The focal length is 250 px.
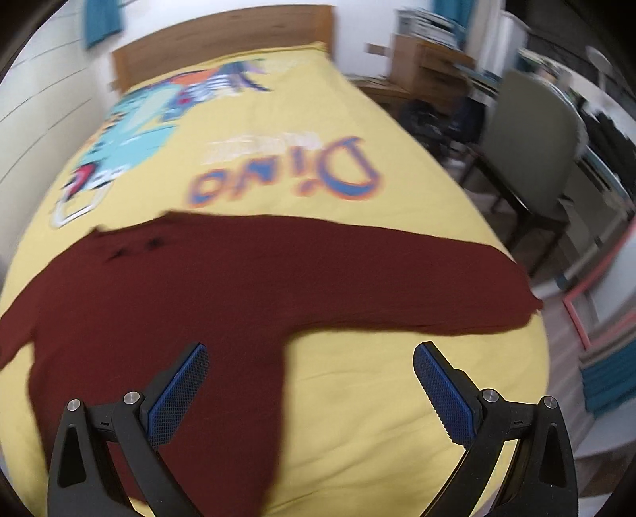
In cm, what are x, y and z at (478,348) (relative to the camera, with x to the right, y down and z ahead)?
(21.3, 9.9, 25.5)

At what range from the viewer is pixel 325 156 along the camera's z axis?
1.524 feet

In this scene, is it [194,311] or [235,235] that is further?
[235,235]

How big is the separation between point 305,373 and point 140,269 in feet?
0.870

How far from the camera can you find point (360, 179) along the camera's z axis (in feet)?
1.381

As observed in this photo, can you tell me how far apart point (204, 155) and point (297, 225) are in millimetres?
325

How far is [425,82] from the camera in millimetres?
1123

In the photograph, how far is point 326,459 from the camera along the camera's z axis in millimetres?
193

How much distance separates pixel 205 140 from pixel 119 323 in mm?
482

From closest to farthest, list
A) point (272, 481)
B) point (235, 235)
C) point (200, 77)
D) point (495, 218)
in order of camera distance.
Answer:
point (272, 481), point (235, 235), point (200, 77), point (495, 218)

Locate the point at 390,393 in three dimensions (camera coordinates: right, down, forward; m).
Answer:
(0.082, 0.130, 0.231)

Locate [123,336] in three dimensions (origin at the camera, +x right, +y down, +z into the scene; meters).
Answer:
(-0.247, 0.084, 0.241)

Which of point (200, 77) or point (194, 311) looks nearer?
point (194, 311)

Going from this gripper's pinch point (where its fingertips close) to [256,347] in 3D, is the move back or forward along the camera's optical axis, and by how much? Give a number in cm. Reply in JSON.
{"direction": "forward", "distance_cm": 11.9}

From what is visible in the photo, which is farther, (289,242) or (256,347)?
(289,242)

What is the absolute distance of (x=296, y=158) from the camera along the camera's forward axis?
1.492 ft

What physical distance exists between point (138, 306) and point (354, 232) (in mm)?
317

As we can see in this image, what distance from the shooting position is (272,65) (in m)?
0.940

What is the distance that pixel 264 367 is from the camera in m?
0.239

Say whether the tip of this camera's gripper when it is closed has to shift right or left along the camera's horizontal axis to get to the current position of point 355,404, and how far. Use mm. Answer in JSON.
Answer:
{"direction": "right", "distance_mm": 42}

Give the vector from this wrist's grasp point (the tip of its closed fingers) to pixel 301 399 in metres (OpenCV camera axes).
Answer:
(-0.014, 0.095, 0.098)

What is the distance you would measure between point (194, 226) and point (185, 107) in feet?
2.591

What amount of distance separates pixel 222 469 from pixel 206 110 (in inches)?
37.67

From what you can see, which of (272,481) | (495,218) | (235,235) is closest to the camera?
(272,481)

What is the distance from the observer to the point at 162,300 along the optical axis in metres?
0.268

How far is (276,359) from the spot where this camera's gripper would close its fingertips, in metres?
0.134

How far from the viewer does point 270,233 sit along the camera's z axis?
32.8 cm
